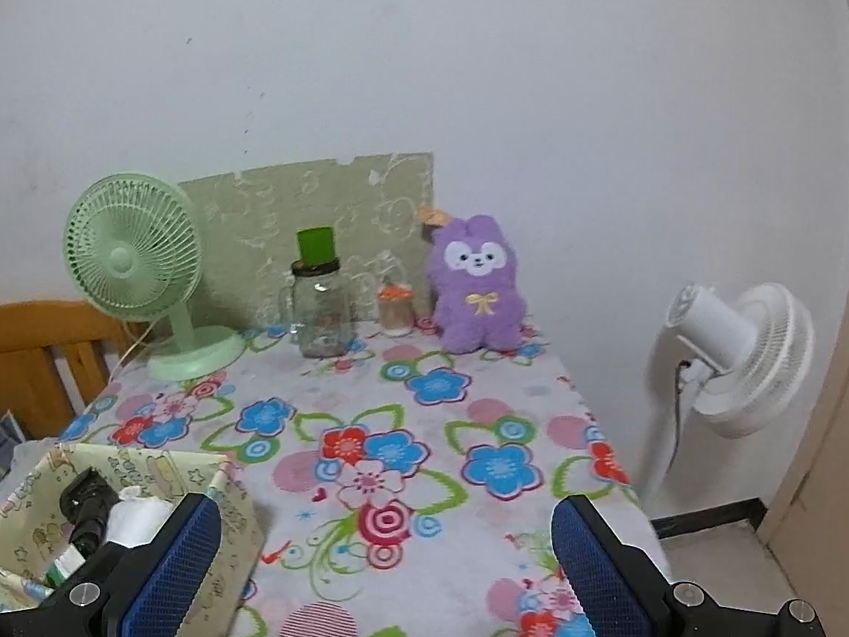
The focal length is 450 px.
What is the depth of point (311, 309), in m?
0.643
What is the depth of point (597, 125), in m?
0.614
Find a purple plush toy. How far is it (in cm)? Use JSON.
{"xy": [471, 269], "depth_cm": 64.2}
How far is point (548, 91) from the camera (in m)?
0.594
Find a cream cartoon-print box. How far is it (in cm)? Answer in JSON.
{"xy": [31, 527], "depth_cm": 28.8}
